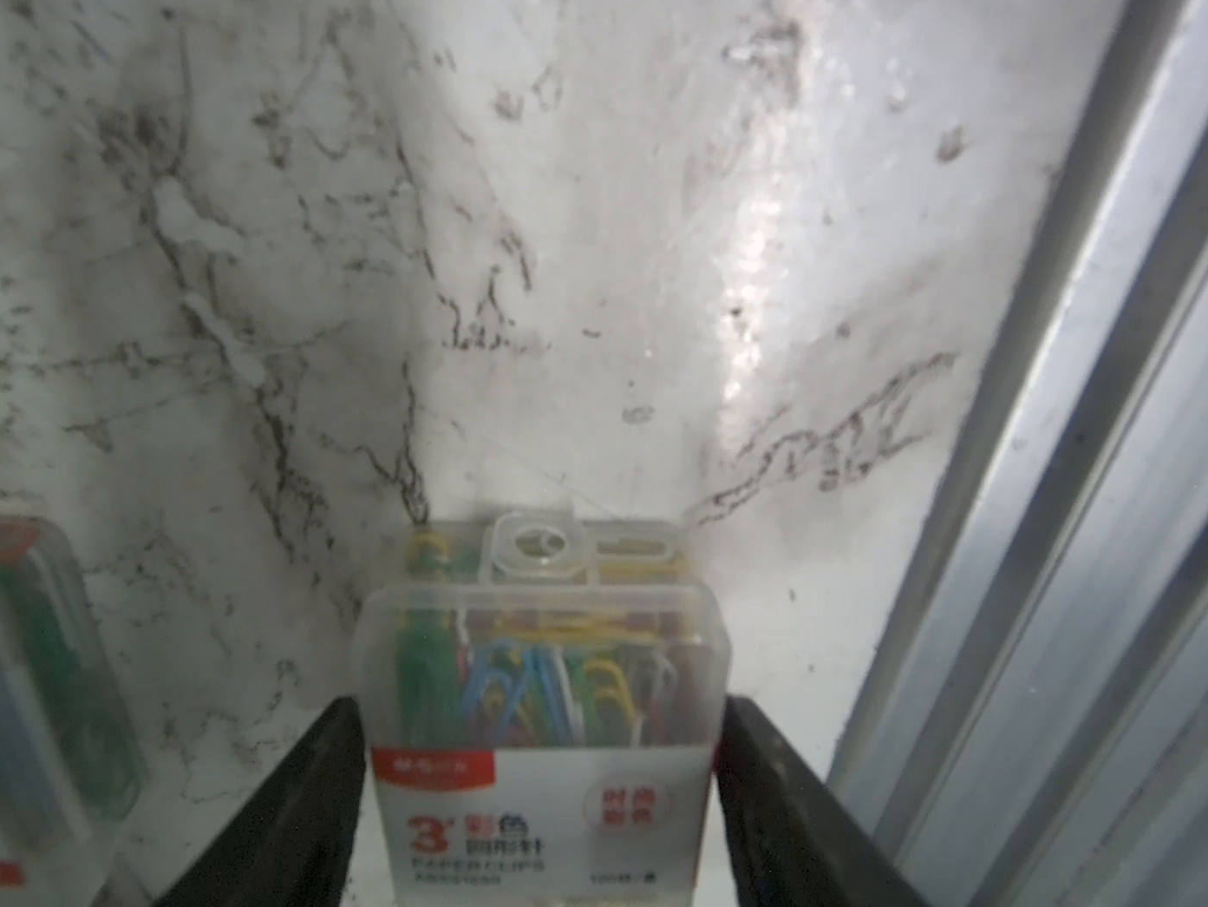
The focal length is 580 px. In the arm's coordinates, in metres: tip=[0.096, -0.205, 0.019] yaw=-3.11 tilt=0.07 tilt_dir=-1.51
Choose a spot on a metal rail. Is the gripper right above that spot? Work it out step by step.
Metal rail: at (1120, 406)
Going straight down, the gripper lands at: (531, 726)
Offset right in the image ≈ 0.088 m
Offset up in the image ≈ 0.048 m
Image right, in the arm's axes = (cos(yaw), sin(yaw)) = (cos(-3.11), sin(-3.11)) = (-1.000, -0.032)
Image up, in the arm's axes = (-sin(yaw), cos(yaw)) = (0.032, -1.000)
Move = offset right * image right + offset up * image up = 0.088 * (-1.000, -0.032) + 0.048 * (0.032, -1.000) = (-0.086, -0.051) m
Target = tip + move = (0.096, -0.205) + (-0.086, -0.051) = (0.010, -0.256) m
Distance to move = sqrt((-0.086)^2 + (-0.051)^2) = 0.100 m
Lined up (within 0.02 m)? 0.100 >= 0.02, so no
